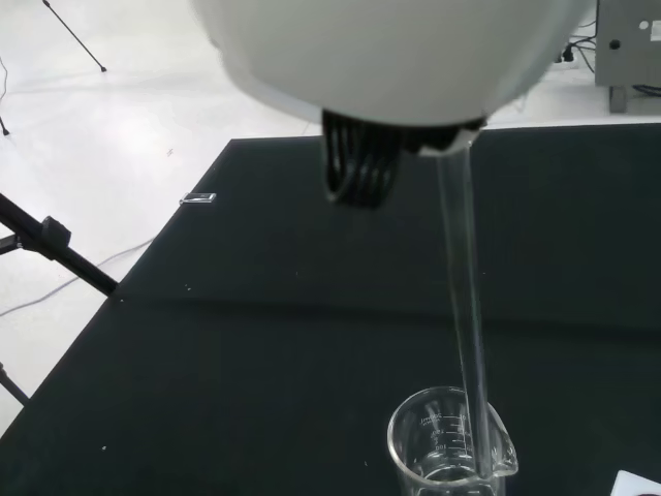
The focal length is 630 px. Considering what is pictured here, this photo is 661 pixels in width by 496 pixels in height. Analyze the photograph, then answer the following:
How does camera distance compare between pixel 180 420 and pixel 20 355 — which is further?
pixel 20 355

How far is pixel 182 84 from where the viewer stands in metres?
2.925

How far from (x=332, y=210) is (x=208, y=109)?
208.2 cm

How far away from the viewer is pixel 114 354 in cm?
61.4

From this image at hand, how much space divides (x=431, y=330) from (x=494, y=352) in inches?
2.32

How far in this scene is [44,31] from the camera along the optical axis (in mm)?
3920

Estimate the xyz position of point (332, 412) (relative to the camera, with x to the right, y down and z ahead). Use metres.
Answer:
(-0.001, 0.133, 0.513)

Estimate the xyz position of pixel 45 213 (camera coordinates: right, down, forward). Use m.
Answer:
(-1.021, -0.127, 2.260)

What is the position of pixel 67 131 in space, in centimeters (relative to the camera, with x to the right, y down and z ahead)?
(-114.6, -50.7, 274.5)

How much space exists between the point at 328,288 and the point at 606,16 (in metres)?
1.703

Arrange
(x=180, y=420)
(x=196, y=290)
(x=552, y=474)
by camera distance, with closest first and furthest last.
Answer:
1. (x=552, y=474)
2. (x=180, y=420)
3. (x=196, y=290)

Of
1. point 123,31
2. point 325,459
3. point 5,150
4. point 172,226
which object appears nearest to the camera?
point 325,459

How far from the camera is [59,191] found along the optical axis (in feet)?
7.734

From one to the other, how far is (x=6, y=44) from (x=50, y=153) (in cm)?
172.4

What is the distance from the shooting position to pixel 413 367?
1.750 feet

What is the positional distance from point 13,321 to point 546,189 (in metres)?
1.686

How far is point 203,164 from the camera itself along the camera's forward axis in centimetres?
231.0

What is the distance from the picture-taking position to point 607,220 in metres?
0.631

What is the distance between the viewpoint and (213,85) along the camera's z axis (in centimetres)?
284.9

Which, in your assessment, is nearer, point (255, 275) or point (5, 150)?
point (255, 275)

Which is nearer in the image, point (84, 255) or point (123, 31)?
point (84, 255)

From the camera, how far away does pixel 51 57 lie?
354.4 centimetres

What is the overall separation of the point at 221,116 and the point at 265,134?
0.972 feet
